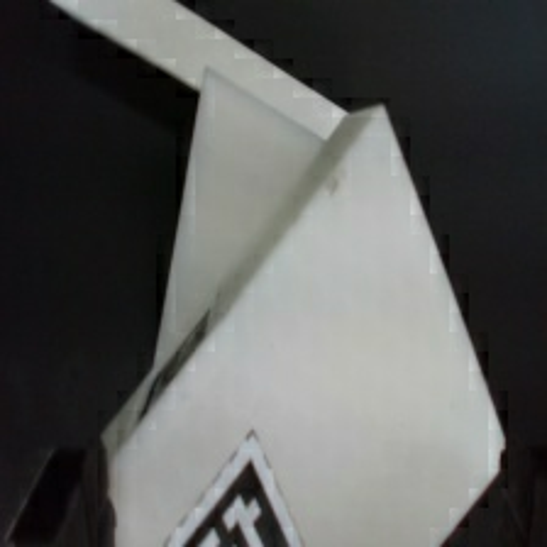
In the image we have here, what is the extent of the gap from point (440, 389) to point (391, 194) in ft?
0.095

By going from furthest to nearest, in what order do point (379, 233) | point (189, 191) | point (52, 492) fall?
point (189, 191), point (379, 233), point (52, 492)

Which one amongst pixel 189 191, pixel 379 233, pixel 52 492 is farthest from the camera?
pixel 189 191

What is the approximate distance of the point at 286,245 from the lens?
0.085 meters

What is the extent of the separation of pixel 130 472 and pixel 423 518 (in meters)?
0.068

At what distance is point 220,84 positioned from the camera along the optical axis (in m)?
0.109

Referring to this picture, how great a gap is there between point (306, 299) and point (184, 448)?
33mm

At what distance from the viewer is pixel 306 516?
3.51 inches

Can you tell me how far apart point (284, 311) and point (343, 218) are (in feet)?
0.057

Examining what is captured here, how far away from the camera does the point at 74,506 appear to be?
64 millimetres

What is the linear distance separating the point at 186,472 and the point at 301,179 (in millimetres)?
55

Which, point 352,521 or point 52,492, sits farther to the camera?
point 352,521

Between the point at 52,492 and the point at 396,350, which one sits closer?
the point at 52,492

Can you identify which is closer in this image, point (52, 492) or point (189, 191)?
point (52, 492)

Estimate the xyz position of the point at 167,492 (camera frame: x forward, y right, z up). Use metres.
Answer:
(0.086, -0.024, -0.028)

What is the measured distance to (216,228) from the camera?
11.2 cm

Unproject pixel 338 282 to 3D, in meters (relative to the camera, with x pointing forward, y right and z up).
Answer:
(0.086, 0.014, -0.002)

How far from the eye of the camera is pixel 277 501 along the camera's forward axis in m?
0.088

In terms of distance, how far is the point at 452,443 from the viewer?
92mm

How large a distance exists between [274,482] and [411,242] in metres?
0.043

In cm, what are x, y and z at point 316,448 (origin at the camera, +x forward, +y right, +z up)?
(8.8, 0.9, -2.3)

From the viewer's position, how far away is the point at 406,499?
0.092 m

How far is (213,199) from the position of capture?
111 millimetres
